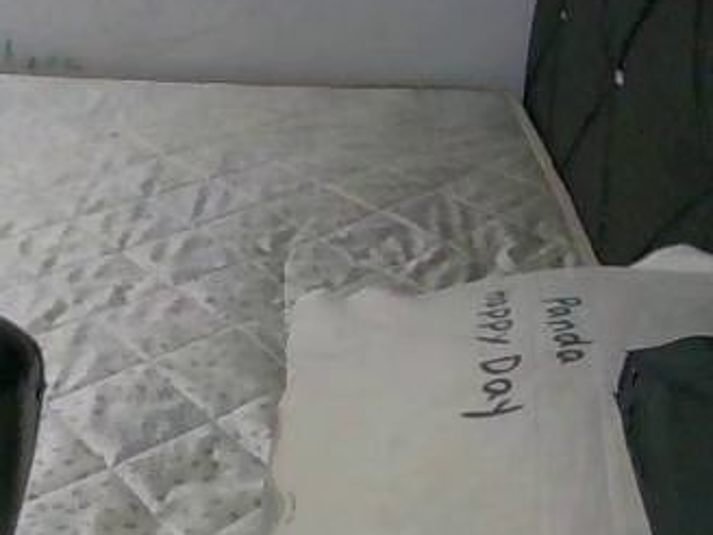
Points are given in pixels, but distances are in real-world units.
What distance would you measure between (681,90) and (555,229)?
10.44 inches

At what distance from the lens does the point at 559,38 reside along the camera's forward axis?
46.46 inches

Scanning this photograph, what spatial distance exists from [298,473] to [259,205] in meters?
0.53

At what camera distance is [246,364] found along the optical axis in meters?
0.77

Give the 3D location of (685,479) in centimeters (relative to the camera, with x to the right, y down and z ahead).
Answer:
(3.4, 2.2, 9.4)

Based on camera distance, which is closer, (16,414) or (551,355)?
(16,414)

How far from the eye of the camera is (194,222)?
38.55 inches

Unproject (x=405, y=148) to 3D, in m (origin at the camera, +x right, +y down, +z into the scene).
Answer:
(0.061, -0.153, 1.186)

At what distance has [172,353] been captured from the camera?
76.9 centimetres

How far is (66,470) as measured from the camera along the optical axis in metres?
0.63

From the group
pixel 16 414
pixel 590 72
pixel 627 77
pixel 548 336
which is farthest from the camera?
pixel 590 72

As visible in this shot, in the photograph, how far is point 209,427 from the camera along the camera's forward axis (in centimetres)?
69.1

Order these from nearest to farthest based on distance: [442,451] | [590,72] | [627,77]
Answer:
[442,451] < [627,77] < [590,72]

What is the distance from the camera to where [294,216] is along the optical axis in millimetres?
1010

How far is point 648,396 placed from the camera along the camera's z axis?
0.10 metres

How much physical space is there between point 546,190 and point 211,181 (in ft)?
1.32

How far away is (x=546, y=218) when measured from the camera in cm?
103.4

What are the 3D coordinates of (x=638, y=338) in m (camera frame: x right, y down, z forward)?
(0.160, 0.042, 0.526)

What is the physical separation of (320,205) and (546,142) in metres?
0.34

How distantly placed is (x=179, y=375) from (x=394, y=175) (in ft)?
1.54

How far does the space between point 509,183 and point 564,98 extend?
12.7cm

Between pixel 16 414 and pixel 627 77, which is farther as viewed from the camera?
pixel 627 77
